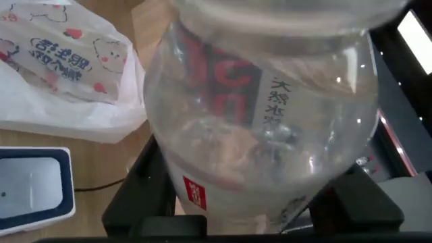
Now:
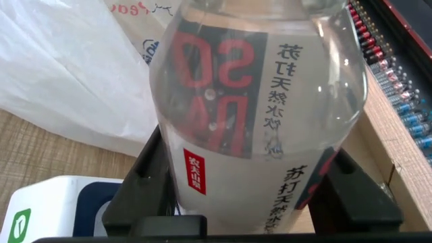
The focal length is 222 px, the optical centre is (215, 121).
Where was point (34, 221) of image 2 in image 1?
out of view
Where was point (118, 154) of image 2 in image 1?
[14, 131]
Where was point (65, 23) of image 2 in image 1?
out of view
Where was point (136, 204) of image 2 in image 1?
on the gripper
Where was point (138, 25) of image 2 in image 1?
[20, 28]
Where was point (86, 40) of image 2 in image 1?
out of view
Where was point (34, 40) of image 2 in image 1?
out of view
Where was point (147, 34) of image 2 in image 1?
[32, 35]
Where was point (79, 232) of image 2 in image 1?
out of view
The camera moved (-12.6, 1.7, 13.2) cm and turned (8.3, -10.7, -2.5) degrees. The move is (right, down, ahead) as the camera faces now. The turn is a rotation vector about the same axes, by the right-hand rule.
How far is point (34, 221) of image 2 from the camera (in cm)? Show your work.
Match in image 1: out of view, so can't triangulate
Depth ~ 12.4 cm
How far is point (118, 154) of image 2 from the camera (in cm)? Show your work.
Match in image 1: (14, 131)
Lens distortion: small
Without the rotation = (14, 131) rotated by (-8.3, 10.7, 2.5) degrees = (76, 153)
Disparity in x = 76 - 118 = -42 px
Pixels from centre = 76 - 215 = -139 px
Depth = (focal length * move right - pixels from centre * move ahead) / disparity = (222 * (-12.6) - (-139) * 13.2) / (-42) = (-2797.2 - (-1834.8)) / (-42) = -962.4 / (-42) = 22.9 cm
